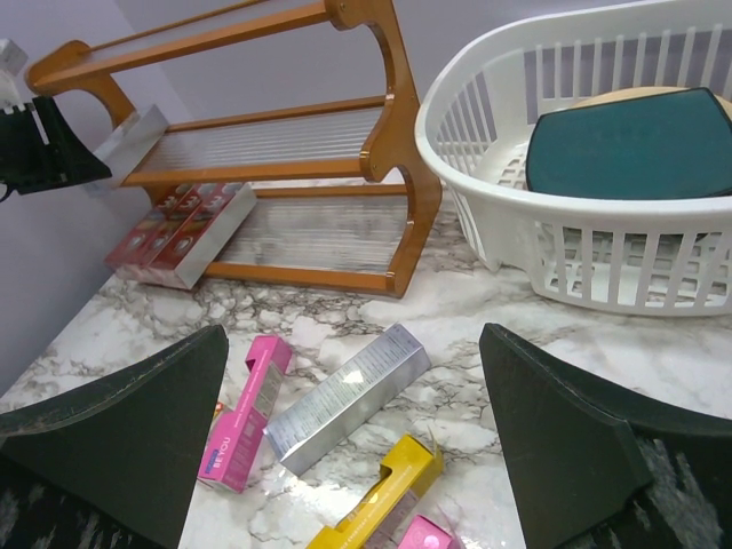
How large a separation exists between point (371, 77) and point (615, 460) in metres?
0.705

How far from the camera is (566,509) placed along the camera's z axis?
8.6cm

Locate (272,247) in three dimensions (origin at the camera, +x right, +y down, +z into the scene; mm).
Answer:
(-145, -44, 675)

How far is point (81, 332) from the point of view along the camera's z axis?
69.7 cm

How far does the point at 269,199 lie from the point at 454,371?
45.6 cm

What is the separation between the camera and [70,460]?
0.072 metres

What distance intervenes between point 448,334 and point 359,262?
170mm

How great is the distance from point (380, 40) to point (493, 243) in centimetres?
23.0

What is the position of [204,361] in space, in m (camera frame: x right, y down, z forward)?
(-0.048, 0.025, 0.130)

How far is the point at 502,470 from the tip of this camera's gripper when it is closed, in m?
0.285

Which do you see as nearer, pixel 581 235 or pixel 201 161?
pixel 581 235

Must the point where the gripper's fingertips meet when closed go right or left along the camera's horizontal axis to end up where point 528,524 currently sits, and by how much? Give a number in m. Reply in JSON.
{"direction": "right", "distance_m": 0.044}

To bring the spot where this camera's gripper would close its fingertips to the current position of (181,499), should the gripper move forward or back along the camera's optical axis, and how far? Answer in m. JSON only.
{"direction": "back", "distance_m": 0.036}

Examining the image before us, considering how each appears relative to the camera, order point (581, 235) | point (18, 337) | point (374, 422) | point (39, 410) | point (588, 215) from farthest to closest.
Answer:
point (18, 337) → point (374, 422) → point (581, 235) → point (588, 215) → point (39, 410)

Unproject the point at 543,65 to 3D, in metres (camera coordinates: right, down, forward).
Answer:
(0.219, -0.264, 0.557)

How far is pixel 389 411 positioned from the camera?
1.436 ft

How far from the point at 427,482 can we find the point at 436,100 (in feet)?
1.259

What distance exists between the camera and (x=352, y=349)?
501 mm

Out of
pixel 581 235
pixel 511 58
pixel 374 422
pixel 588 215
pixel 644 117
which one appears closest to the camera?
pixel 588 215

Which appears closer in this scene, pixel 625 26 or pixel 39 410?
pixel 39 410

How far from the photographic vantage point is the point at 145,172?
2.047ft

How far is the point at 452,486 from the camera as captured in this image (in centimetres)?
37.3

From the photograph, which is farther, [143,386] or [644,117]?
[644,117]

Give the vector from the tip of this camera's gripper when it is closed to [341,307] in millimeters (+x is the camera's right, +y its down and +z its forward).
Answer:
(-28, 17, 401)

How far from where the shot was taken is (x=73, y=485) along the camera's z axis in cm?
7.3

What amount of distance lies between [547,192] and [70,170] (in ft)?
1.731

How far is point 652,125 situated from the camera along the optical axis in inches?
18.03
